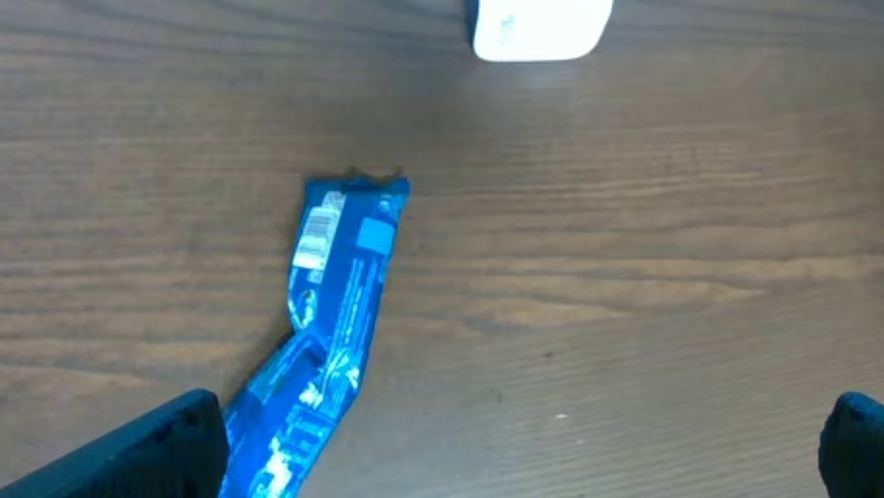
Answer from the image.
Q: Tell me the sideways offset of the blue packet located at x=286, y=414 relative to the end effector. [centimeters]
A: left 11.4
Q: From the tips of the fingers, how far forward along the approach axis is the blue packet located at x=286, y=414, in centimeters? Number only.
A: 15.7
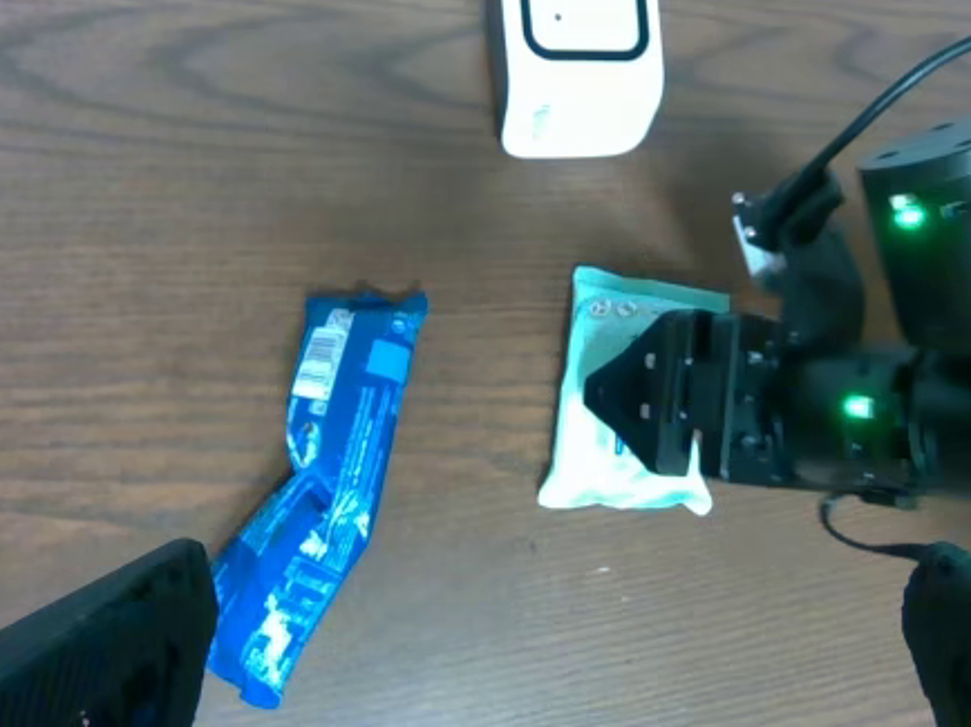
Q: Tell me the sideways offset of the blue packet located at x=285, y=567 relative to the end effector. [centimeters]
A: left 11.4
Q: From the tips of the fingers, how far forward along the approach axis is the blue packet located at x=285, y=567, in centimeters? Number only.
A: 15.7
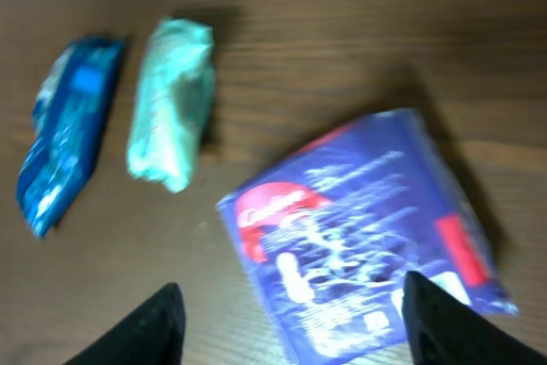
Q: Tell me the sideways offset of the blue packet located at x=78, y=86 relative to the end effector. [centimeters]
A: left 16.6
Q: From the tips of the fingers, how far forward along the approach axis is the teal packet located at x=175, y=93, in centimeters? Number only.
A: 16.3
